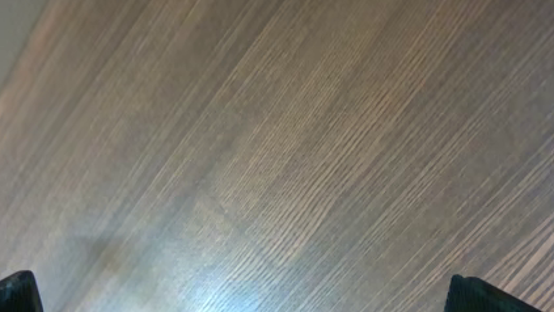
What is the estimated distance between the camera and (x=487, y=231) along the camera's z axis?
0.296 meters

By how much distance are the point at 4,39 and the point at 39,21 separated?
43mm

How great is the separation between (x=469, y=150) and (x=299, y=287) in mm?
163

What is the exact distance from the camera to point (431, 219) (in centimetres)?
30.8

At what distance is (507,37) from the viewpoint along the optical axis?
0.295 metres

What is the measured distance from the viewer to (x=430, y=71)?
0.312 meters

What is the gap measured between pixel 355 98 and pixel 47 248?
35.0 cm

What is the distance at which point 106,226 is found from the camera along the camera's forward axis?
411 mm

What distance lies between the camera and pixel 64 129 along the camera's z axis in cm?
43.6

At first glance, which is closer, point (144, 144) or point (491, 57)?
point (491, 57)

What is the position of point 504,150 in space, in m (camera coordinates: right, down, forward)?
(0.153, -0.004, 0.294)

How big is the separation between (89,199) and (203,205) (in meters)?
0.132

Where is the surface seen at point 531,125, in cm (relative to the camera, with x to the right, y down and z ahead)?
(16.8, -2.1, 28.9)

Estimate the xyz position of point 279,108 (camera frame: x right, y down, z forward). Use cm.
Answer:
(0.2, -4.0, 35.2)

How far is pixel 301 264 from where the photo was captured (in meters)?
0.340

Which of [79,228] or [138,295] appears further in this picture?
[79,228]

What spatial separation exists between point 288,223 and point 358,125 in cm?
9.5

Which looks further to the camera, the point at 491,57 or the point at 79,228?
the point at 79,228

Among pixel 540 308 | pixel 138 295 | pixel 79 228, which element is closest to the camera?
pixel 540 308

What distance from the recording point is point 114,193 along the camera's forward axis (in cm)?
40.9

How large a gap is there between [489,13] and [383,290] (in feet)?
0.691

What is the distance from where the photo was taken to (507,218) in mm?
292

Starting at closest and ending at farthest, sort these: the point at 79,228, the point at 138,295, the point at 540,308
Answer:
the point at 540,308, the point at 138,295, the point at 79,228
